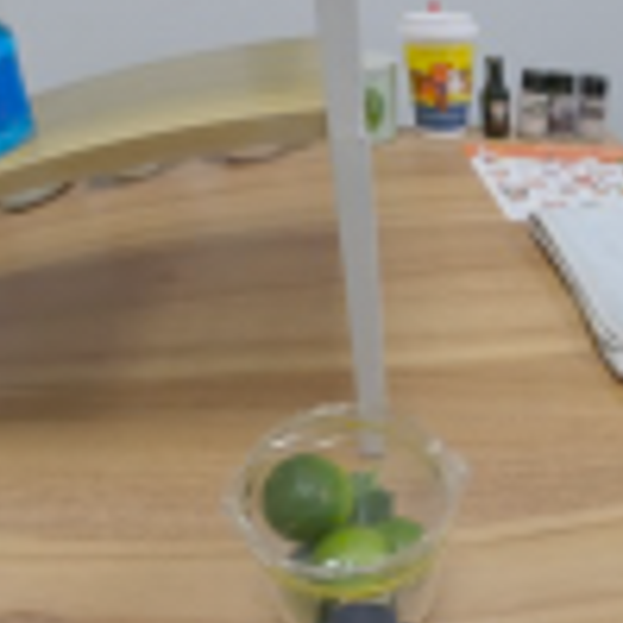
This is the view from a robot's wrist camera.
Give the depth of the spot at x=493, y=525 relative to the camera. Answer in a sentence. Measured from the camera, the spot at x=493, y=525 is 20.8 cm away.
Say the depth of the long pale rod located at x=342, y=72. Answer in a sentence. The long pale rod located at x=342, y=72 appears at a camera distance of 14.5 cm.
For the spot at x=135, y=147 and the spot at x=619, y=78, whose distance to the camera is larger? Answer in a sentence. Between the spot at x=135, y=147 and the spot at x=619, y=78, the one lying at greater depth is the spot at x=619, y=78.
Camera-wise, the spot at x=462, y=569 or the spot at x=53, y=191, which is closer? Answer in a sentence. For the spot at x=462, y=569 versus the spot at x=53, y=191, closer to the camera is the spot at x=462, y=569.
